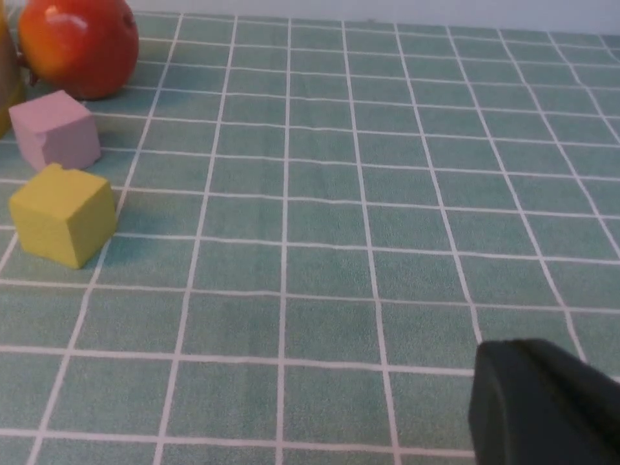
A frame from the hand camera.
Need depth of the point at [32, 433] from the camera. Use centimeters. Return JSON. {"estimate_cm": 23.5}
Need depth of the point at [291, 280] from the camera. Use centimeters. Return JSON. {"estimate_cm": 30.9}
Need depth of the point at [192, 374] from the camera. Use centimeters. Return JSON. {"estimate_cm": 26.2}
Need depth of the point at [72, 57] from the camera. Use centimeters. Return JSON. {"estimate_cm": 37.7}
